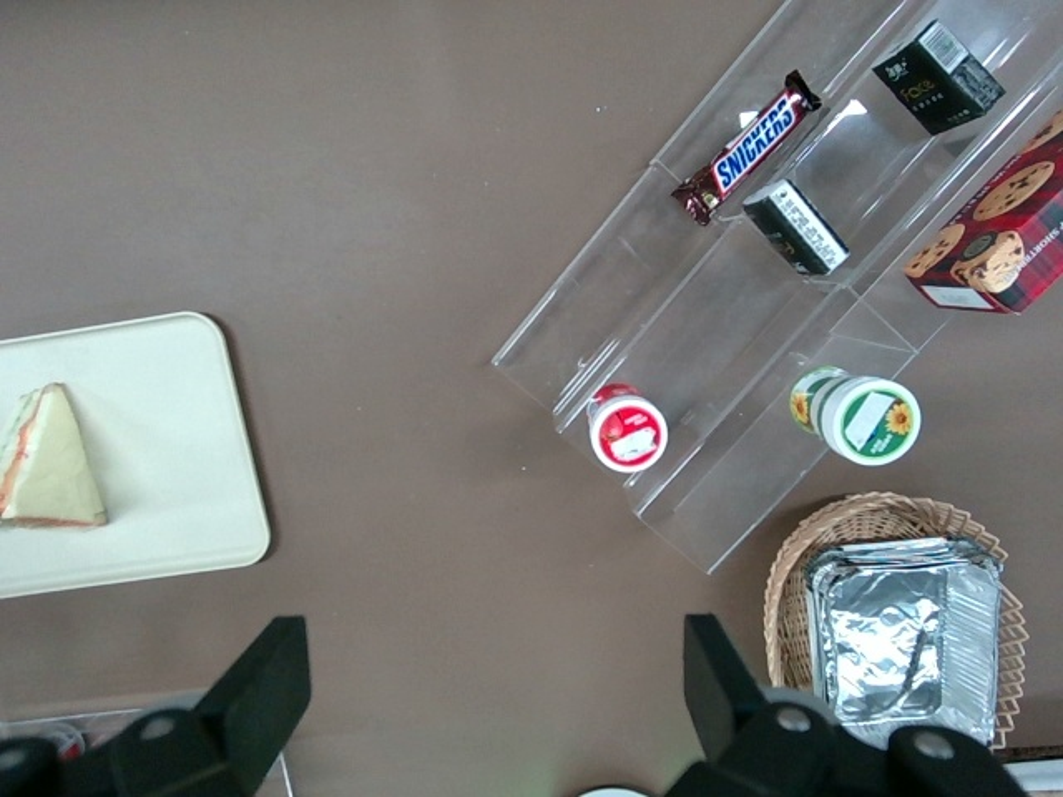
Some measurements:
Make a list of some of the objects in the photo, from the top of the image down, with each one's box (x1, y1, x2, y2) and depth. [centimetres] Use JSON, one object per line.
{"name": "clear plastic organizer", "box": [493, 0, 1063, 571], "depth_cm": 60.5}
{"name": "small black box", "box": [744, 179, 849, 276], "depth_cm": 42.7}
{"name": "white plastic tray", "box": [0, 312, 269, 598], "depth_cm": 63.2}
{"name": "white green container", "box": [791, 367, 922, 467], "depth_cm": 38.9}
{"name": "white cup with red lid", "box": [588, 384, 668, 473], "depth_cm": 41.1}
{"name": "wicker basket", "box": [766, 493, 1028, 749], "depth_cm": 62.5}

